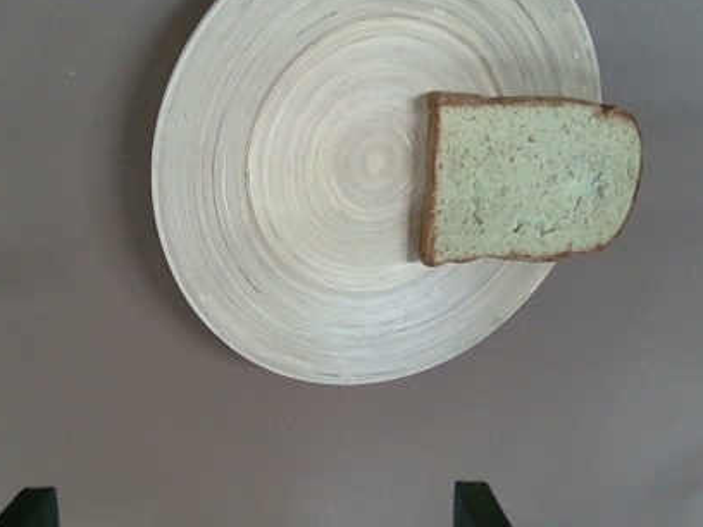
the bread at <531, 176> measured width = 14.2 centimetres
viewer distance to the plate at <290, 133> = 41.1 centimetres
